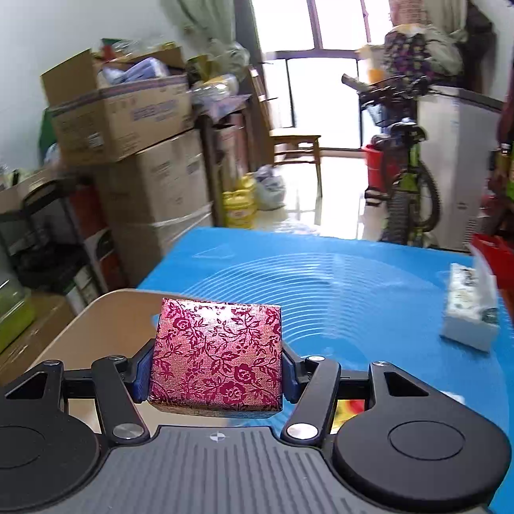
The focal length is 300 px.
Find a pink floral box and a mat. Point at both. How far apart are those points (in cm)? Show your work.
Pink floral box: at (216, 358), depth ≈ 11.1 cm
Mat: at (356, 300), depth ≈ 42.4 cm
Gap across the image ≈ 21.8 cm
Depth gap = 42.4 − 11.1 = 31.3 cm
Total distance = √(gap across the image² + depth gap²) = √(21.8² + 31.3²) = 38.1 cm
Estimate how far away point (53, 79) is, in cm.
65.6
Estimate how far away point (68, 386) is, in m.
0.08
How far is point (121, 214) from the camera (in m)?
1.01
